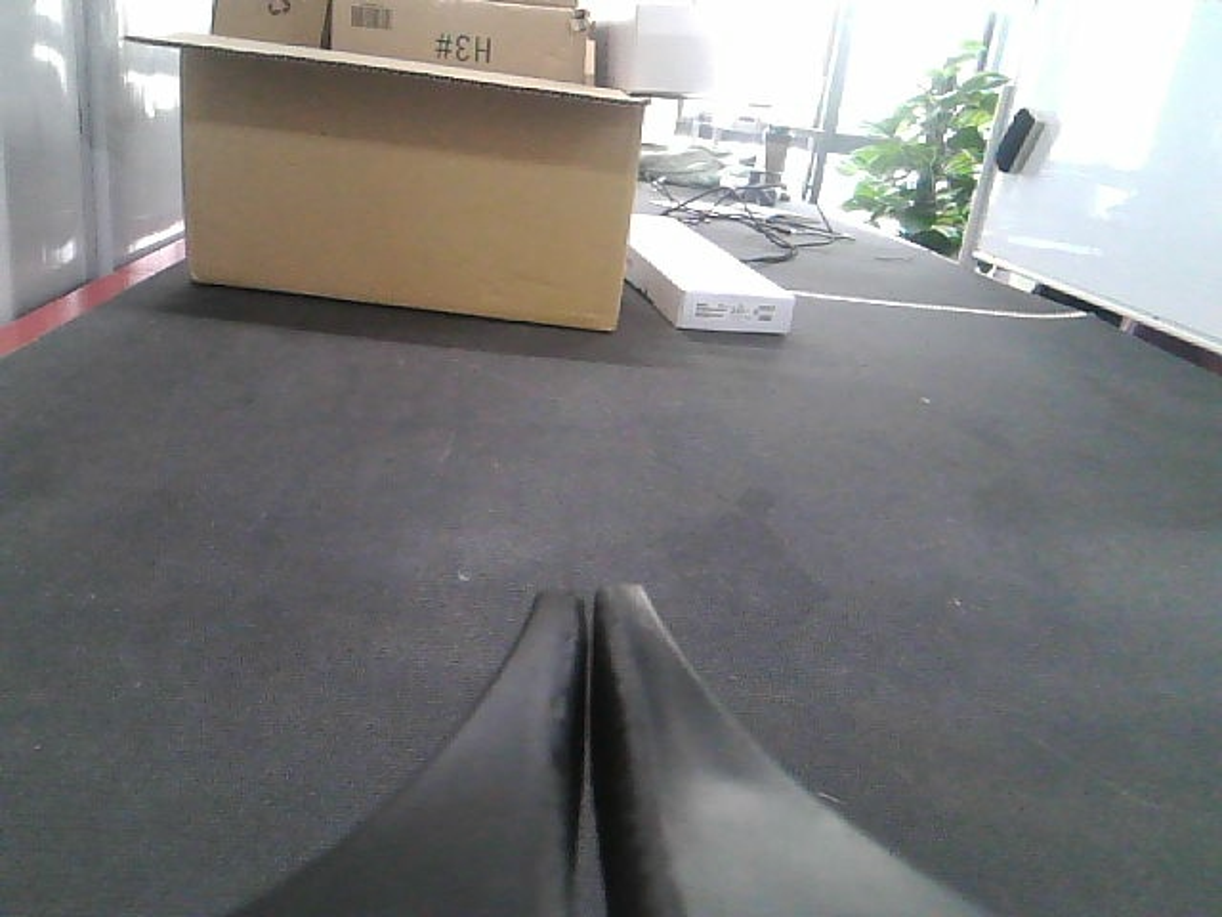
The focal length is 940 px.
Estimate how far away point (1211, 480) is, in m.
0.789
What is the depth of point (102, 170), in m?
1.025
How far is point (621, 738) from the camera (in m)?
0.087
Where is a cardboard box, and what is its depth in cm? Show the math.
Location: (350, 176)
Opposite edges: (183, 156), (630, 211)
Span in the image = sqrt((630 - 183)^2 + (211 - 156)^2) = 450 px
Real span ≈ 44.5 cm
Distance from the camera = focal length * real span / span in the image = 940 * 44.5 / 450 = 93.0 cm
